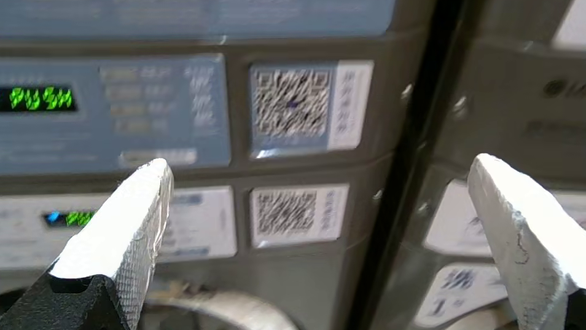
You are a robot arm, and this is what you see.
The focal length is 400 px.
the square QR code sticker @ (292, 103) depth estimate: 13.4 in.
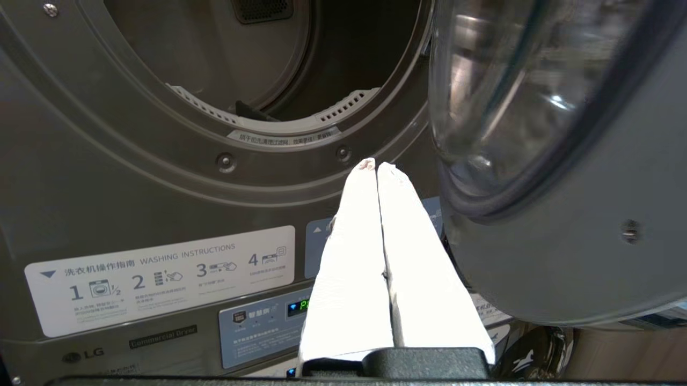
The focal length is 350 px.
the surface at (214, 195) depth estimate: 16.3 in.
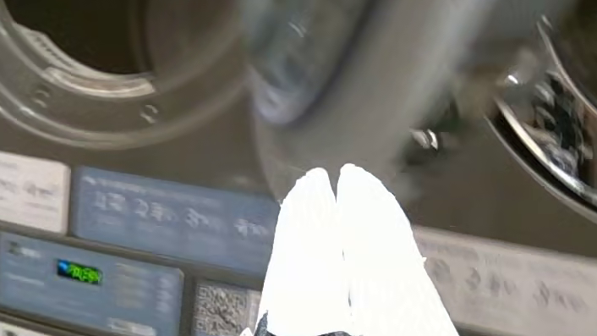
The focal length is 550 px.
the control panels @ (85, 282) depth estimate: 28.4 in.
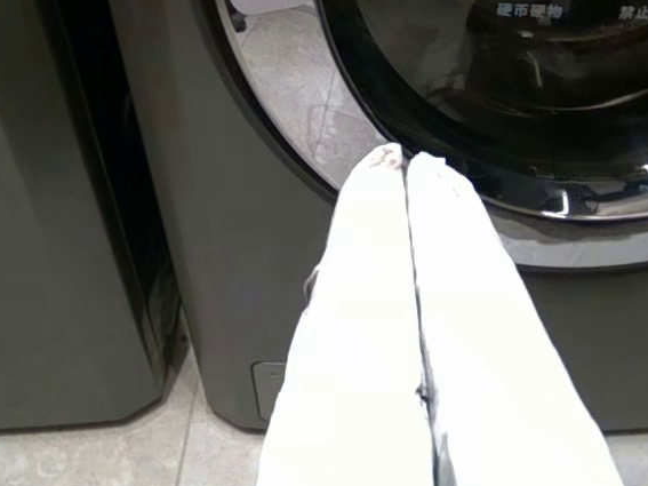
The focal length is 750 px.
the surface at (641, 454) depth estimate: 31.8 in.
